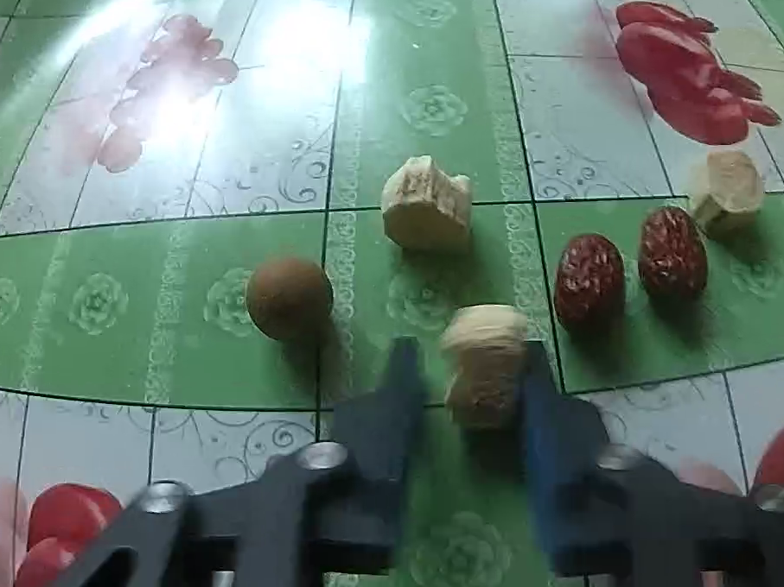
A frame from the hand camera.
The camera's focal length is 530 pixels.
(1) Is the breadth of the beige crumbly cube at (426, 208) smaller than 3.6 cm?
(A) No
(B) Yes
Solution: B
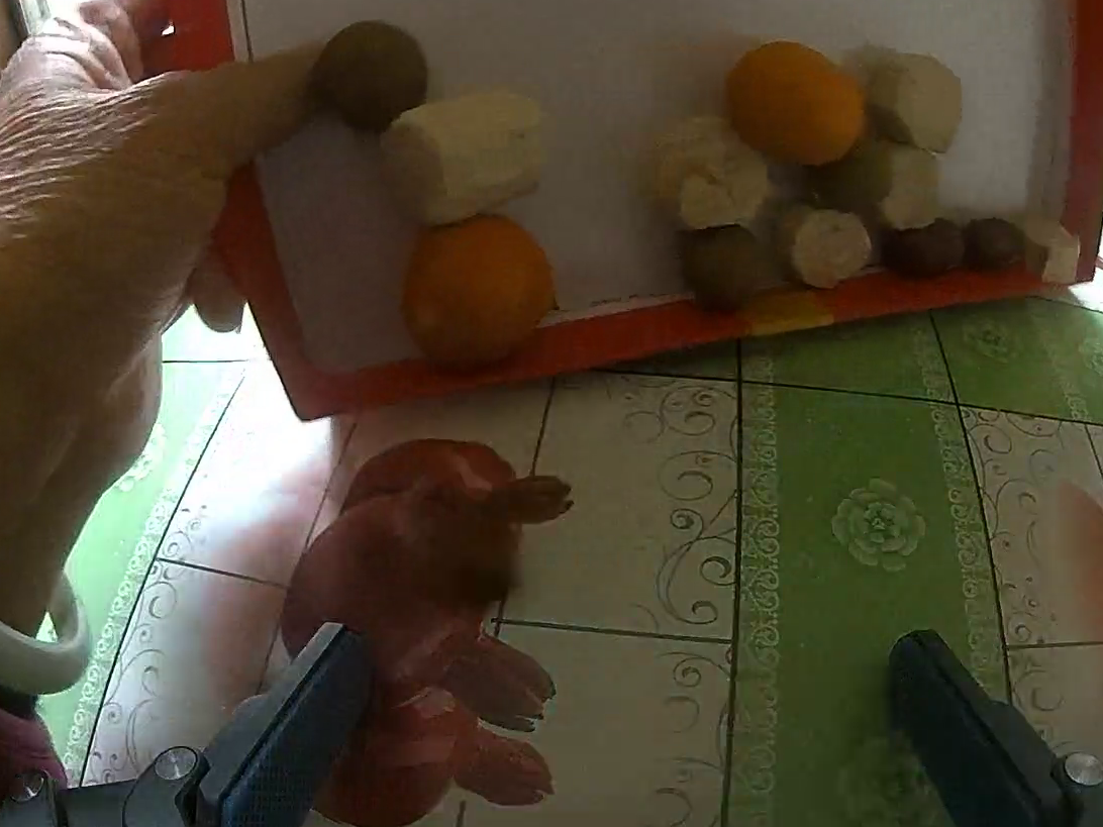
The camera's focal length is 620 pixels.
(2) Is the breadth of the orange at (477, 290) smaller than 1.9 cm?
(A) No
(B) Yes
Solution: A
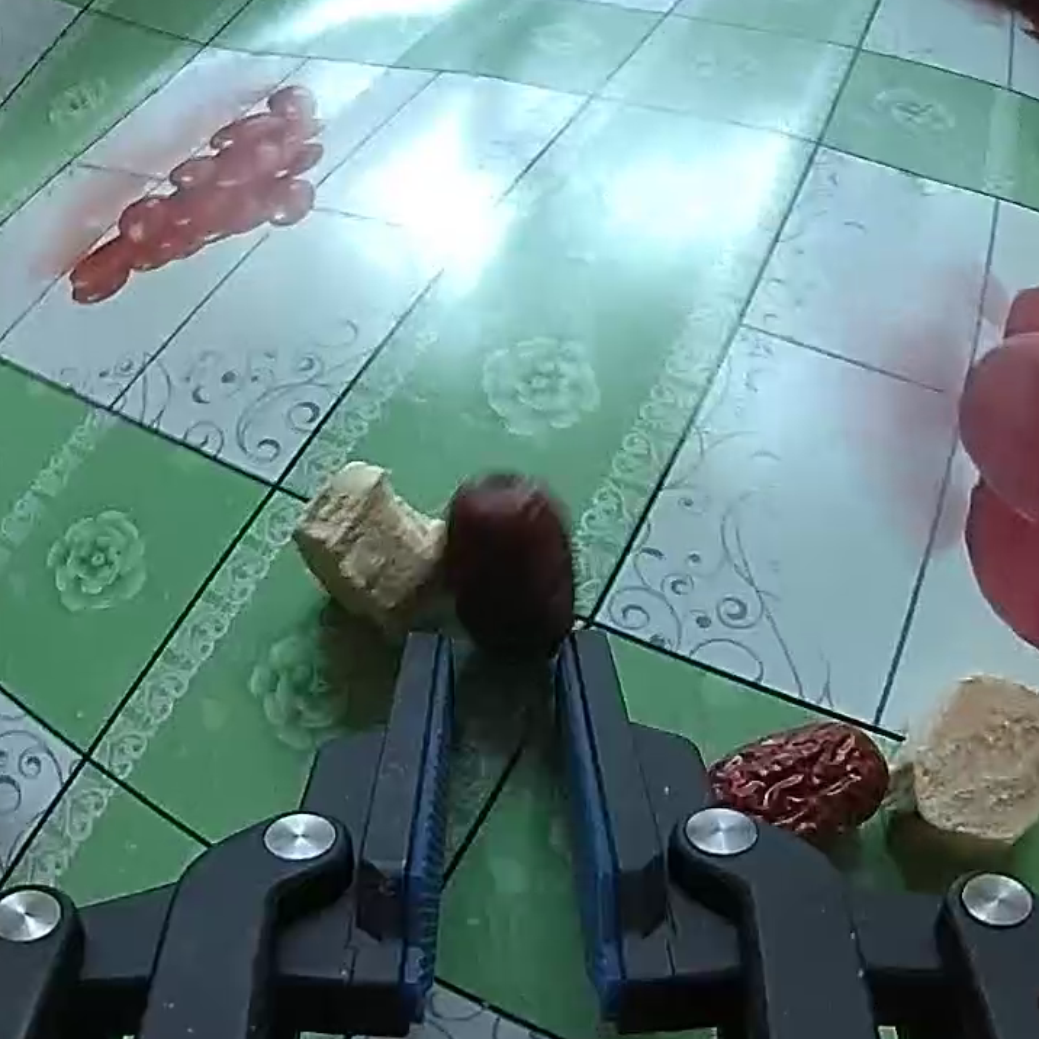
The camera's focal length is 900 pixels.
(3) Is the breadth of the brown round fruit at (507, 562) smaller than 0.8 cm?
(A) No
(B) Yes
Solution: A
